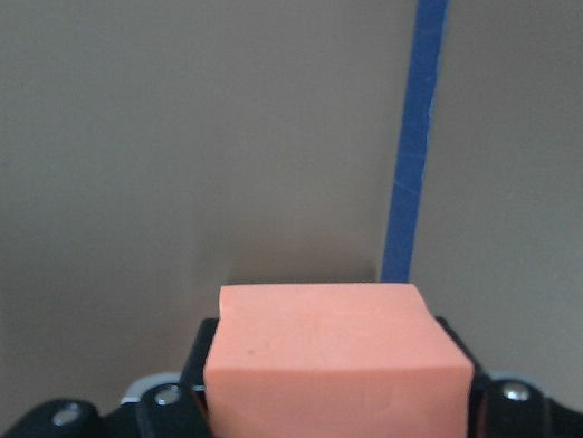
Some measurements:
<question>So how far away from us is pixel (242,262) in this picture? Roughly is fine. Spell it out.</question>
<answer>Seventeen centimetres</answer>
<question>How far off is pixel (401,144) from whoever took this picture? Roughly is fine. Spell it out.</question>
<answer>Seventeen centimetres</answer>
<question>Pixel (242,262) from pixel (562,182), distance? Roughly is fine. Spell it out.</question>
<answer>Eleven centimetres</answer>
